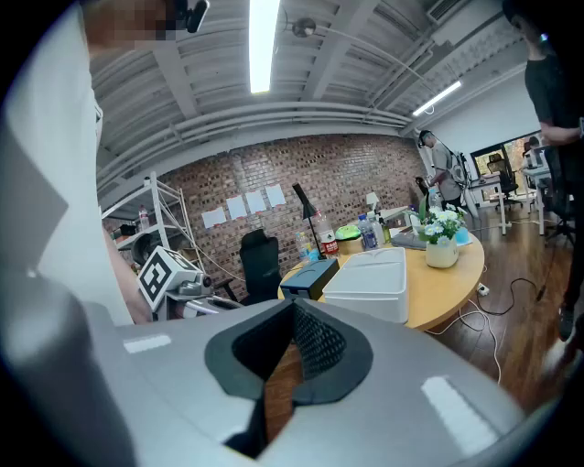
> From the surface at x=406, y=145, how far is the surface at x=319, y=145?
2.88 meters
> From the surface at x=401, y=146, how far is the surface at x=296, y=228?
3.57 meters
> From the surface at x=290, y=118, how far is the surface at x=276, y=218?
1.58 meters
